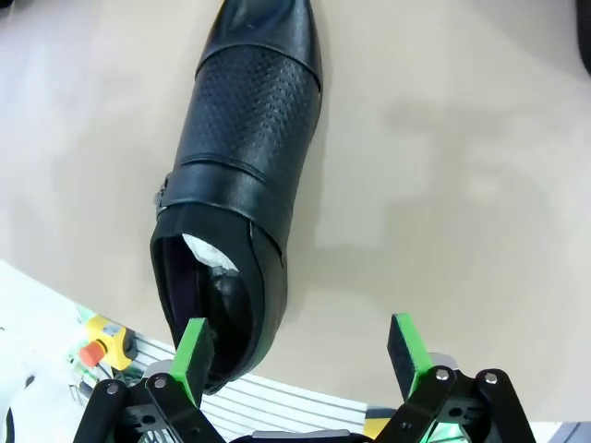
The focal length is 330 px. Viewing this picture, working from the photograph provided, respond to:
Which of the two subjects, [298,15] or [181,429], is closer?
[181,429]

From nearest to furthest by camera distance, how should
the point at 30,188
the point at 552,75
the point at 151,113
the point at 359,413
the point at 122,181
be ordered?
the point at 552,75 → the point at 151,113 → the point at 122,181 → the point at 30,188 → the point at 359,413

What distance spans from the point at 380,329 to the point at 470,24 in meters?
0.231

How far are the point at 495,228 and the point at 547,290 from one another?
7.3 cm

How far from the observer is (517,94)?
17.5 cm

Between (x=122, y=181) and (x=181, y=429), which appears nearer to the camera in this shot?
(x=181, y=429)

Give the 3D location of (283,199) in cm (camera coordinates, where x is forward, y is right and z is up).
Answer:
(17.9, -0.6, 1.5)

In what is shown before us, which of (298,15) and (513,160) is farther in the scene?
(513,160)

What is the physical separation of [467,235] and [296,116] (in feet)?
0.457

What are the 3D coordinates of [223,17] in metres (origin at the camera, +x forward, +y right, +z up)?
(0.177, -0.045, 0.131)

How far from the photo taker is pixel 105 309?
0.331 metres

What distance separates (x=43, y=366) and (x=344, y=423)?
1.765ft

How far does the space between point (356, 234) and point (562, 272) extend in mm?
167

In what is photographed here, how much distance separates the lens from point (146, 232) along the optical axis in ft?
0.921

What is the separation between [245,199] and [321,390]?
209 millimetres

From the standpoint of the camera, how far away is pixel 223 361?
188 millimetres

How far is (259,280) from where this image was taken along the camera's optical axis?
16.2cm

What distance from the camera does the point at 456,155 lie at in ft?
0.652

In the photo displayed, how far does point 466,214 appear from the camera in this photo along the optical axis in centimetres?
20.7

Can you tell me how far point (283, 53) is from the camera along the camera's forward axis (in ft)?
0.554

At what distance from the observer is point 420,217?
0.217 metres

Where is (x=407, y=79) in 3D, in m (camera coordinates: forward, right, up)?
(0.193, 0.071, 0.095)

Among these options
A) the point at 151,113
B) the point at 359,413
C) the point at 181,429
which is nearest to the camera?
the point at 181,429
